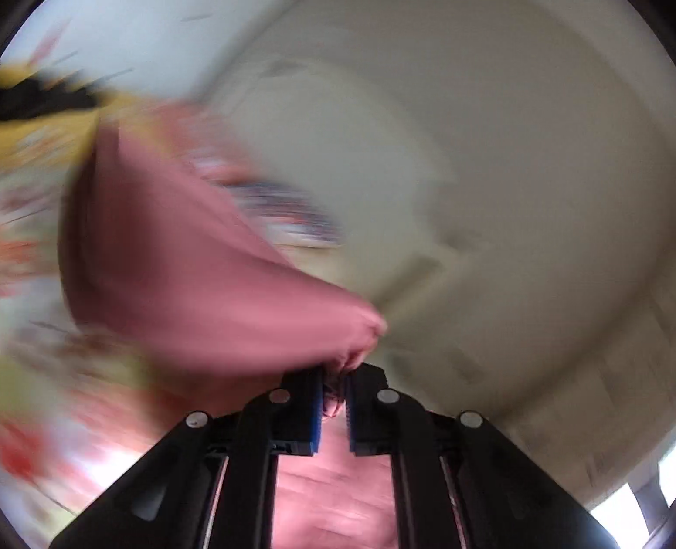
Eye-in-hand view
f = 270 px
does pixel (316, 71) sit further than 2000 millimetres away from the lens no
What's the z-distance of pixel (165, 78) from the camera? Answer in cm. 112.3 centimetres
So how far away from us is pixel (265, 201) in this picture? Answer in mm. 744 millimetres
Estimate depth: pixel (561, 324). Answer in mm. 820 millimetres
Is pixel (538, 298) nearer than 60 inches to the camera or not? yes
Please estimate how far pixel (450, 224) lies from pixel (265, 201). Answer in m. 0.683 metres
